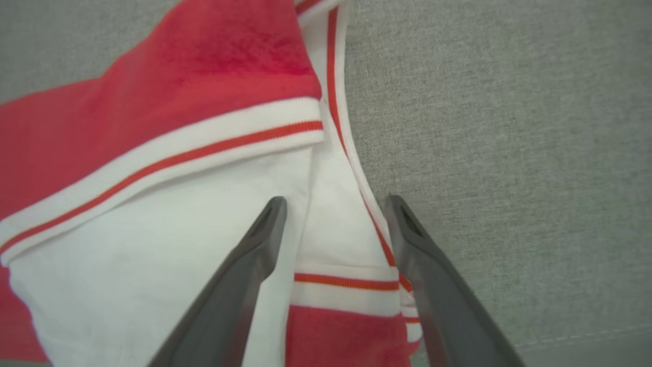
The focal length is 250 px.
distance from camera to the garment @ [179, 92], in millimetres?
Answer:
102
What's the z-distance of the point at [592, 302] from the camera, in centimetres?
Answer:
10
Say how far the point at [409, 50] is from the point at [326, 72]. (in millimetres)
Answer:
39
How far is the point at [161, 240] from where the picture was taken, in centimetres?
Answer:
11
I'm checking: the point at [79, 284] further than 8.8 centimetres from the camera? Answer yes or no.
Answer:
Yes
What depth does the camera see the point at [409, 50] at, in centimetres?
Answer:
11
